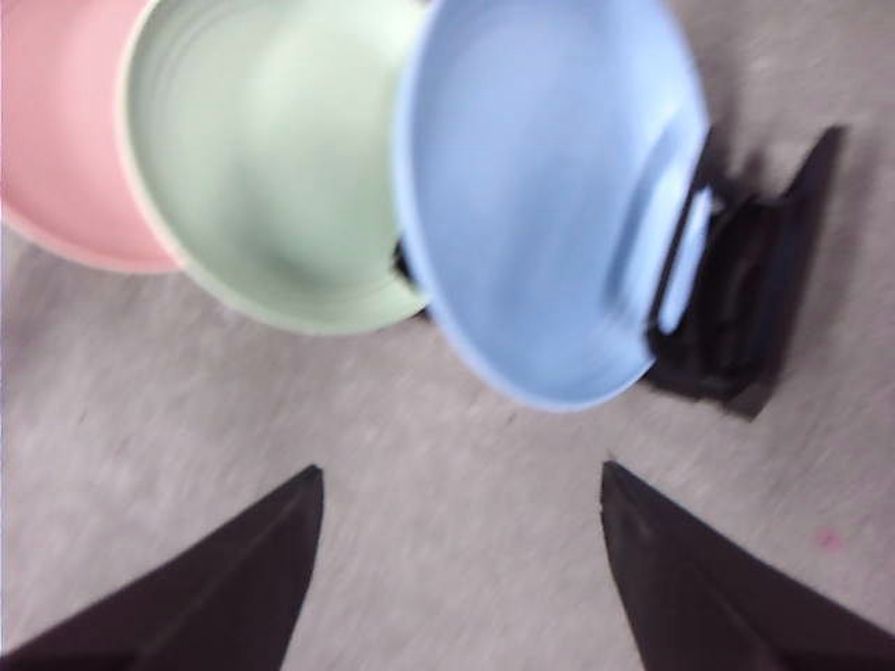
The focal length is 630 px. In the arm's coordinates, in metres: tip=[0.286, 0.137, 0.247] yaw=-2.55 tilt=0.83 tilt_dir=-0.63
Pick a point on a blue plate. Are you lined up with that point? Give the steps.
Blue plate: pixel (546, 196)
Where the gripper would land, going straight down: (607, 556)
Offset right in the image ≈ -0.005 m
Offset up in the image ≈ 0.153 m
Image right, in the arm's axes = (cos(yaw), sin(yaw)) = (cos(-2.55), sin(-2.55)) = (-0.830, -0.558)
Image up, in the arm's axes = (-sin(yaw), cos(yaw)) = (0.558, -0.830)
Move = offset right × image right + offset up × image up = -0.005 × (-0.830, -0.558) + 0.153 × (0.558, -0.830) = (0.090, -0.124) m
Target = tip + move = (0.286, 0.137) + (0.090, -0.124) = (0.376, 0.013) m
Distance to move = √(0.090² + (-0.124)²) = 0.153 m
Lined up (within 0.02 m)? 0.153 ≥ 0.02, so no
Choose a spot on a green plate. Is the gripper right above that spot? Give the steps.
Green plate: pixel (267, 155)
Where the gripper would land, going straight down: (607, 556)
Offset right in the image ≈ -0.146 m
Offset up in the image ≈ 0.192 m
Image right, in the arm's axes = (cos(yaw), sin(yaw)) = (cos(-2.55), sin(-2.55)) = (-0.830, -0.558)
Image up, in the arm's axes = (-sin(yaw), cos(yaw)) = (0.558, -0.830)
Move = offset right × image right + offset up × image up = -0.146 × (-0.830, -0.558) + 0.192 × (0.558, -0.830) = (0.228, -0.078) m
Target = tip + move = (0.286, 0.137) + (0.228, -0.078) = (0.514, 0.059) m
Distance to move = √(0.228² + (-0.078)²) = 0.241 m
Lined up (within 0.02 m)? 0.241 ≥ 0.02, so no
